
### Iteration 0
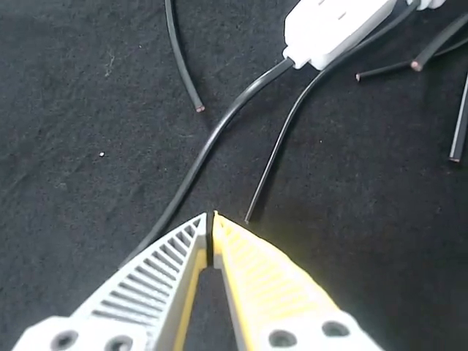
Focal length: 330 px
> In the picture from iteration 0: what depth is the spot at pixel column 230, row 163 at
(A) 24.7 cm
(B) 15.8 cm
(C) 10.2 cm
(B) 15.8 cm

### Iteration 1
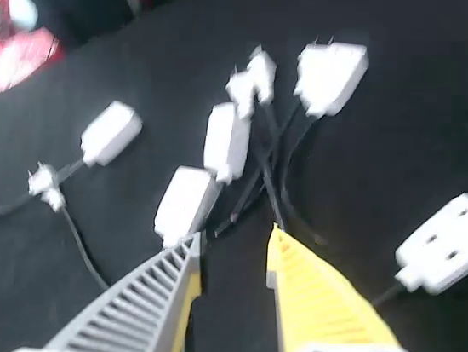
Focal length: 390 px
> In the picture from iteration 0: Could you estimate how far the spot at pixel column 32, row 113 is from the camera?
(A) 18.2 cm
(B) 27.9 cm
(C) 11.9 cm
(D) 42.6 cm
(A) 18.2 cm
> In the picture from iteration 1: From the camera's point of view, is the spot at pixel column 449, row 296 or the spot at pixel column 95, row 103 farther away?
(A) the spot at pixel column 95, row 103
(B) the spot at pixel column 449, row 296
(A) the spot at pixel column 95, row 103
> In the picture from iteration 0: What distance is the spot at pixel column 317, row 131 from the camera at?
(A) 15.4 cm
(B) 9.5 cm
(A) 15.4 cm
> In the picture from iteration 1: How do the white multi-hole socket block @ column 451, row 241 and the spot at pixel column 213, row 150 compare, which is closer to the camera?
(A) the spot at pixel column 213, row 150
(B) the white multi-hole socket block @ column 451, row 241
(B) the white multi-hole socket block @ column 451, row 241
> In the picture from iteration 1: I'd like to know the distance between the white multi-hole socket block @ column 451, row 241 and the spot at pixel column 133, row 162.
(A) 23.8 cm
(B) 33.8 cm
(A) 23.8 cm
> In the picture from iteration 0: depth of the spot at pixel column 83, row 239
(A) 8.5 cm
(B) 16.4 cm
(B) 16.4 cm
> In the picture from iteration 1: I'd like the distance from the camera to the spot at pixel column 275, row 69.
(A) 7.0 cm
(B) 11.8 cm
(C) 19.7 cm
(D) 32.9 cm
(D) 32.9 cm
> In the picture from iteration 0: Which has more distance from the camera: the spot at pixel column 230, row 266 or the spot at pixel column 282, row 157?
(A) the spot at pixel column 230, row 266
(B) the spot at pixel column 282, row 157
(B) the spot at pixel column 282, row 157
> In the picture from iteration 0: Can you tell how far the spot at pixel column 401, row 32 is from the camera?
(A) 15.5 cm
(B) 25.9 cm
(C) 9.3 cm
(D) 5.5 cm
(A) 15.5 cm
